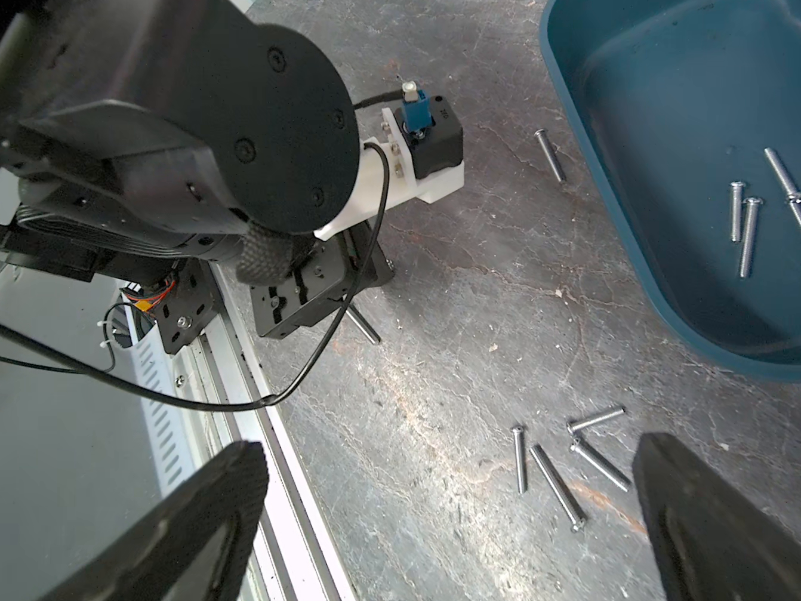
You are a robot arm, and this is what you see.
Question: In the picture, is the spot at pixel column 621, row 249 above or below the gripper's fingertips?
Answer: Above.

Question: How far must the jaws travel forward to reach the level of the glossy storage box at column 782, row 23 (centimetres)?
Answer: 22.7 centimetres.

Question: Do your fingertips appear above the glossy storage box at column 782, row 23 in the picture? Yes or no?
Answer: No.

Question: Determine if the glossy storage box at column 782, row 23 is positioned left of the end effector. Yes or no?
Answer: No.

